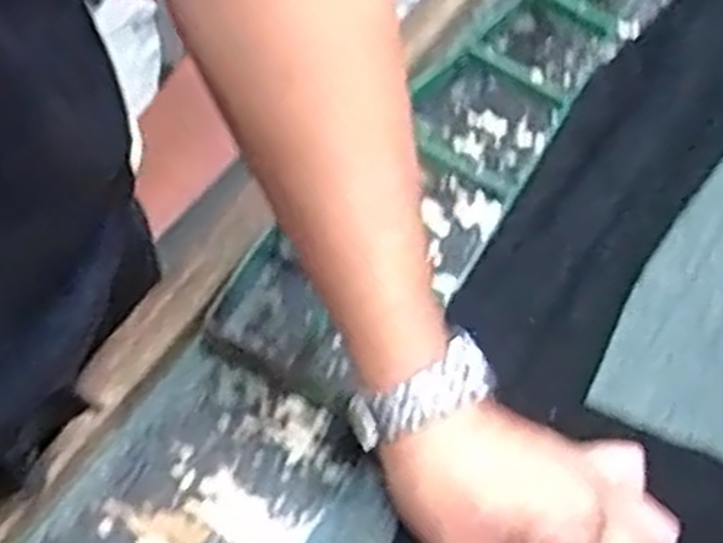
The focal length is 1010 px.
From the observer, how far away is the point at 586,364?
53.0cm

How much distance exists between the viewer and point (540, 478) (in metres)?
0.418

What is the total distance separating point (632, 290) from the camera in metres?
0.547

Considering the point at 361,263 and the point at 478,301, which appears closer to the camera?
the point at 361,263

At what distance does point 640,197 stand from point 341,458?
0.777ft

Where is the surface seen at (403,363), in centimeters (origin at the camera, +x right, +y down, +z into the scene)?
(1.8, 3.9, 42.5)

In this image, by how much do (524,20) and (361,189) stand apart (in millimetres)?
350

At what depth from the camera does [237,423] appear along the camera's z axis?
20.24 inches

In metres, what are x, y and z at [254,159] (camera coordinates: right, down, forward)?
(-0.044, -0.046, 0.419)

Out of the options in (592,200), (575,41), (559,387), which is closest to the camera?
(559,387)

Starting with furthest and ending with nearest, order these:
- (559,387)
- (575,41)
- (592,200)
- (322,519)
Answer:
(575,41), (592,200), (559,387), (322,519)

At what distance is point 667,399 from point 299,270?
8.32 inches

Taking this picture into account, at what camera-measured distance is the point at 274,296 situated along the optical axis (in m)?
0.558

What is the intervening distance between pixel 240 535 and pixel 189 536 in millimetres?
24

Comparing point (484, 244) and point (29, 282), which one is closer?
point (29, 282)

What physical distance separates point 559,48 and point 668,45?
7.7 centimetres

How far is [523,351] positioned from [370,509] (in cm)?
12.4

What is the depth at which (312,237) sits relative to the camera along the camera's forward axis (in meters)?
0.421

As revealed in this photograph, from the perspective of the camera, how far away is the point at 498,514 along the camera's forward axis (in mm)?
408

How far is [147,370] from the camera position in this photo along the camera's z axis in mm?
495

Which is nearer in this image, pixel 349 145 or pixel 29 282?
pixel 29 282

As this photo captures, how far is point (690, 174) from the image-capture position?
0.610 m

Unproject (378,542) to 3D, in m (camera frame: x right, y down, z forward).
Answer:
(0.008, 0.125, 0.458)
